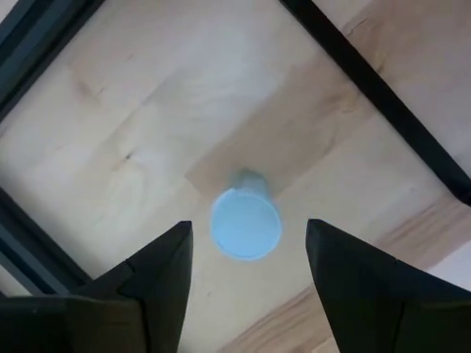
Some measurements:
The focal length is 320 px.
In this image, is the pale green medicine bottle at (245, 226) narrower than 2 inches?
yes
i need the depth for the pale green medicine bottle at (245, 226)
In this image, the depth of the pale green medicine bottle at (245, 226) is roughly 4.7 inches.
